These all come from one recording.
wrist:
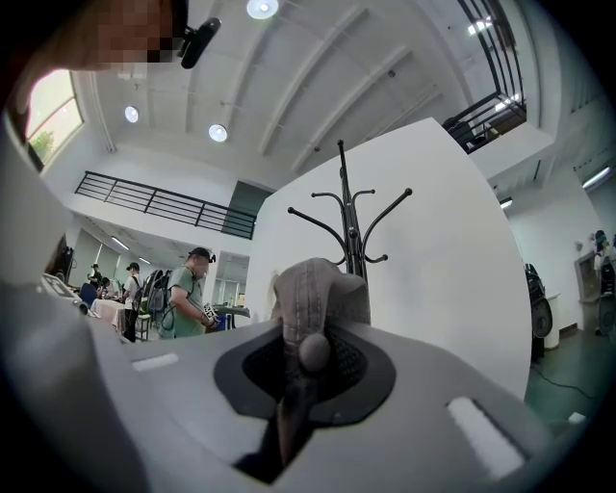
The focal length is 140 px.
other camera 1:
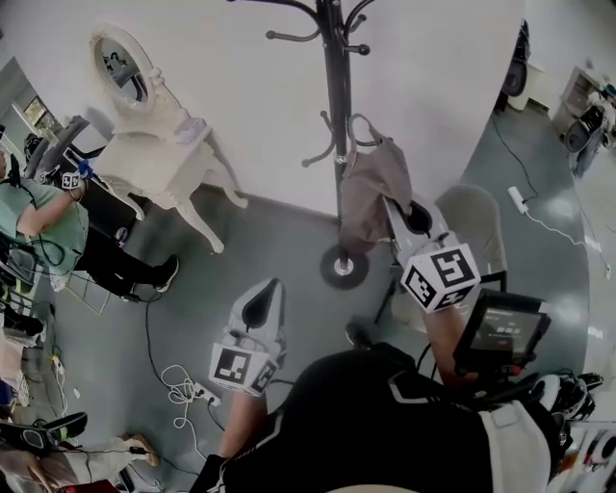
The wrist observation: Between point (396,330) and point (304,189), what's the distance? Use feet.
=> 5.0 ft
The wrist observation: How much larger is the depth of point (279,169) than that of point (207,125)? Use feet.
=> 7.0 ft
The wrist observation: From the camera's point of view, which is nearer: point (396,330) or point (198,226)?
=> point (396,330)
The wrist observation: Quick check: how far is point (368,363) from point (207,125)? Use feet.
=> 20.8 ft
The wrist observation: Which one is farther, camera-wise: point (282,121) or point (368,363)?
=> point (282,121)
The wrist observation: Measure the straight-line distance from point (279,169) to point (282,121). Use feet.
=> 6.5 ft
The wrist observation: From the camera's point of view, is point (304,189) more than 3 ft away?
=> yes
